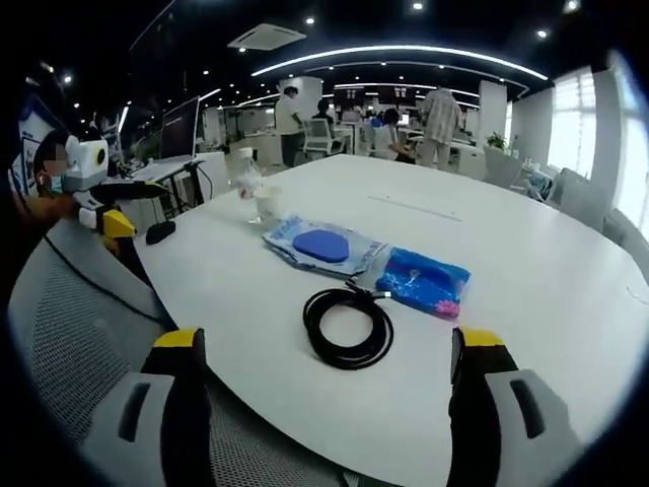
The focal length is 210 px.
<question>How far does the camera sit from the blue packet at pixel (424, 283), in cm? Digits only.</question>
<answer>28.6</answer>
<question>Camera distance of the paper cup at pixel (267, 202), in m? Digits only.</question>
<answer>0.417</answer>
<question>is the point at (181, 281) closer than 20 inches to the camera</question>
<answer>yes</answer>
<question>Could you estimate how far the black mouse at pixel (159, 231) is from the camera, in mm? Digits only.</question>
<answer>432</answer>
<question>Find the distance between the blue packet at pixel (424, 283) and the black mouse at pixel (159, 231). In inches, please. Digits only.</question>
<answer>23.7</answer>
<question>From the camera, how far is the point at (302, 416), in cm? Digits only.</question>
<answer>15.4</answer>
